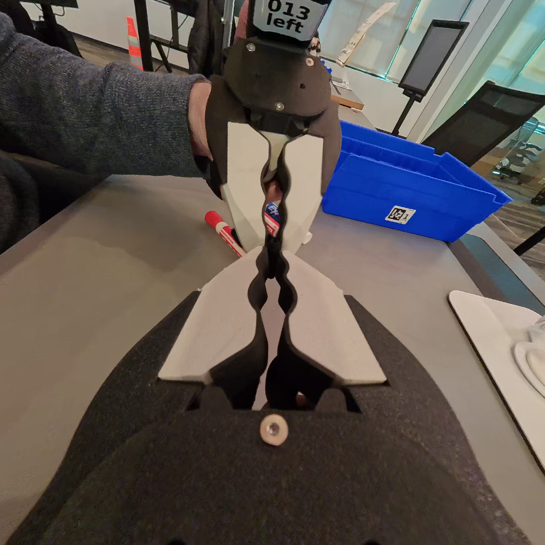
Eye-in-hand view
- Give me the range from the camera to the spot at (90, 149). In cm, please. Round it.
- Roughly 25 cm.
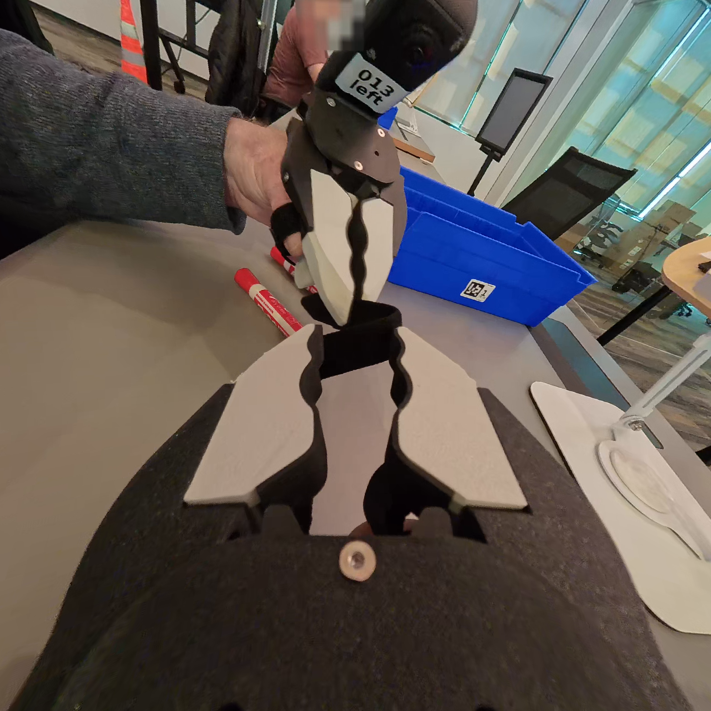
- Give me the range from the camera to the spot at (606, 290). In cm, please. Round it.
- Roughly 400 cm.
